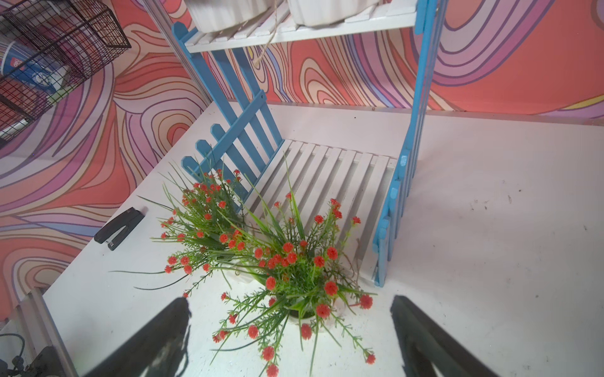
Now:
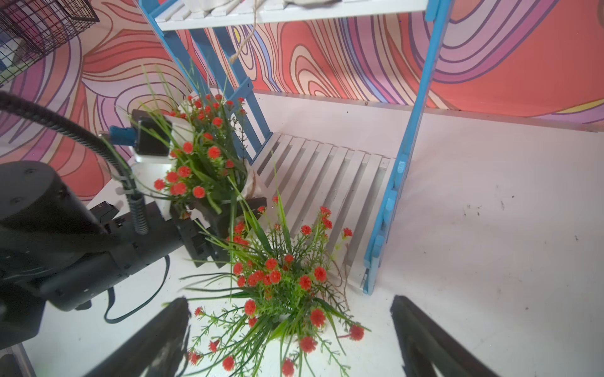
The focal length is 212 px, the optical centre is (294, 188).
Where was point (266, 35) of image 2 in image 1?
[277, 51]
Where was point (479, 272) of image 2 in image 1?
[488, 263]
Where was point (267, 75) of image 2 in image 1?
[278, 87]
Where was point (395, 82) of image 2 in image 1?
[400, 87]
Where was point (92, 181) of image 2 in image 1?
[120, 189]
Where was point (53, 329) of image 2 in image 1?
[88, 323]
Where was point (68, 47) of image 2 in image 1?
[103, 71]
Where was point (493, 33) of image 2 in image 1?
[491, 37]
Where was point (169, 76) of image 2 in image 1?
[188, 92]
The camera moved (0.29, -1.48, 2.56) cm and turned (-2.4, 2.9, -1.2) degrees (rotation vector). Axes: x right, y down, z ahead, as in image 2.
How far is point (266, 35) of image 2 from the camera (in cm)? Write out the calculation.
Match in image 1: (277, 51)
Lens distortion: small, but non-square pixels can throw off triangulation
Depth by eye ≈ 51.5 cm
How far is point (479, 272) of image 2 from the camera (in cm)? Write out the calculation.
Match in image 1: (488, 263)
Lens distortion: small
With the camera's turn undone = (488, 263) rotated by (2.4, -2.9, 1.2) degrees = (465, 254)
Parallax in y = 254 - 272 = -18 px
Pixels from centre = 254 - 188 = 66 px
Depth = (focal length × move down - pixels from centre × move ahead) / parallax = (212 × (-1.48) - 66 × 2.56) / (-18) = (-313.76 - 168.96) / (-18) = -482.72 / (-18) = 26.8 cm
